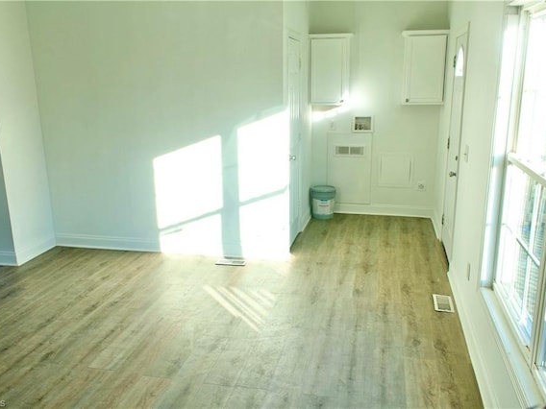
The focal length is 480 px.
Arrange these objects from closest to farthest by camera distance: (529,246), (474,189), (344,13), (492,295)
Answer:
(529,246)
(492,295)
(474,189)
(344,13)

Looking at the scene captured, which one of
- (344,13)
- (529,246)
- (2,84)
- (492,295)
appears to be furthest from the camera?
(344,13)

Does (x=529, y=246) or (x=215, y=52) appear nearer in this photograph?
(x=529, y=246)

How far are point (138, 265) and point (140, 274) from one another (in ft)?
0.76

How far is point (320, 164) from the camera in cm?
627

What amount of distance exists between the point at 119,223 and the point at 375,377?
3.22 meters

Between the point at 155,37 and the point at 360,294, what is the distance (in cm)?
301

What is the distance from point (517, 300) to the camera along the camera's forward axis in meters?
2.47

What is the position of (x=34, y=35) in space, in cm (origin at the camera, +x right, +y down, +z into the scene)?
(-233, -166, 468)

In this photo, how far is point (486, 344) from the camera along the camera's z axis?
2.66 m

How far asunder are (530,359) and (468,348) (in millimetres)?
1125

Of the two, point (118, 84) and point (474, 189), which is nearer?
point (474, 189)

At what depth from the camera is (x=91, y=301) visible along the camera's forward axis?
387 centimetres

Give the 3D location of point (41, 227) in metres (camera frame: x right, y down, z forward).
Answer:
(-2.41, 0.24, 4.99)

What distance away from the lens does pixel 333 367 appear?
116 inches

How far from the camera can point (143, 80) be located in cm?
463

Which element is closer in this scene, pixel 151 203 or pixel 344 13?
pixel 151 203

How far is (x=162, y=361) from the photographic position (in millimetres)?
3036

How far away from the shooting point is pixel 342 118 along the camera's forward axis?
19.9 ft

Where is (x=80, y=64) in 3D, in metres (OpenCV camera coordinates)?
(-1.89, -1.37, 4.69)

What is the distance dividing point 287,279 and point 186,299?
36.1 inches

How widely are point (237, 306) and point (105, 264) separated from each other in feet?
5.42

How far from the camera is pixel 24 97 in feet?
15.4
